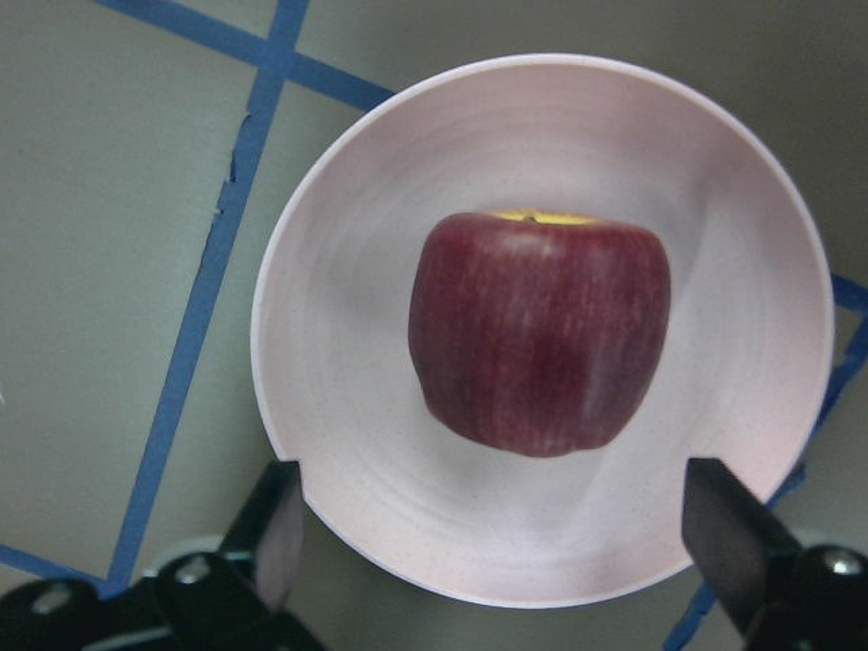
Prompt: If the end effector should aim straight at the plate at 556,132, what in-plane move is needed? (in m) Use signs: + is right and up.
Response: +0.02, +0.09

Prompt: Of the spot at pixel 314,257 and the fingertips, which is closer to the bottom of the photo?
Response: the fingertips

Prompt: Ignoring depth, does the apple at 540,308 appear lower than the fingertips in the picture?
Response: no

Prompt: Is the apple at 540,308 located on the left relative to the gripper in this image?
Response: no

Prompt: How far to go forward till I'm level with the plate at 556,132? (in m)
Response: 0.07

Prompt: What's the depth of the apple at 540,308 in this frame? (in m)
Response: 0.16

